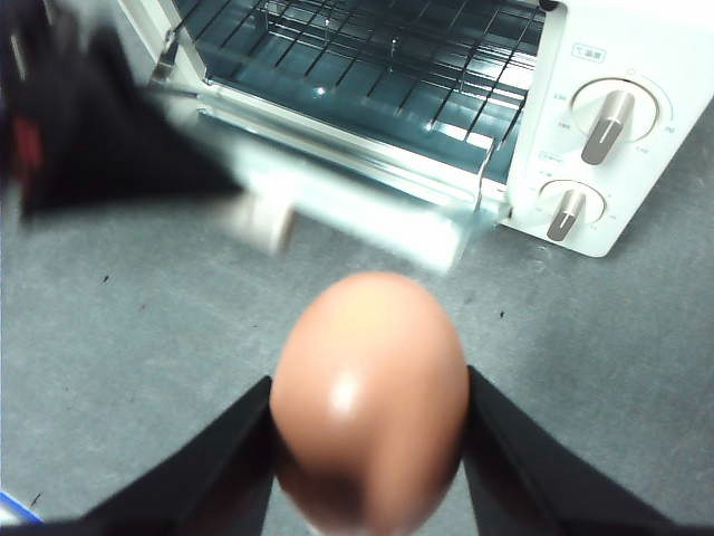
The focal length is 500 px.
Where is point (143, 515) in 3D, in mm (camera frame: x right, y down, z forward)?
(-30, 33, 68)

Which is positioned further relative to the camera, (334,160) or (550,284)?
(334,160)

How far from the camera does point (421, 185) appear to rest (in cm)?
36.7

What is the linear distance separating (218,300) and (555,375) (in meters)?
0.24

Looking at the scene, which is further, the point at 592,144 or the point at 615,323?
the point at 615,323

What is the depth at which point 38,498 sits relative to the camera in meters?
0.33

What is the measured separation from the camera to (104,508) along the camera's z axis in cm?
7.0

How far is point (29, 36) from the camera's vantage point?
0.20 meters

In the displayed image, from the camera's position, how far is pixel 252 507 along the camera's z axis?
0.10 metres

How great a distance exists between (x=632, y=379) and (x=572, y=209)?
0.13 meters

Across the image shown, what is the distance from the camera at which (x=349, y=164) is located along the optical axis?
0.39 m

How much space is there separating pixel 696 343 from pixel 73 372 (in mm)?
428

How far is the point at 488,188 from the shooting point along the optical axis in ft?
1.09

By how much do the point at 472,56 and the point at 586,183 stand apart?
0.655 ft

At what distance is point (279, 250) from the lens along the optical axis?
39.2cm

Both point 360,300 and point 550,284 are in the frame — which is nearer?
point 360,300

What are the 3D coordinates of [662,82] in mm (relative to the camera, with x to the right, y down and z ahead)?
(120, -75, 205)

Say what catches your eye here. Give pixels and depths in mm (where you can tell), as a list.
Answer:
- oven [626, 67]: 207 mm
- reddish-brown egg [367, 391]: 87 mm
- wire rack [358, 46]
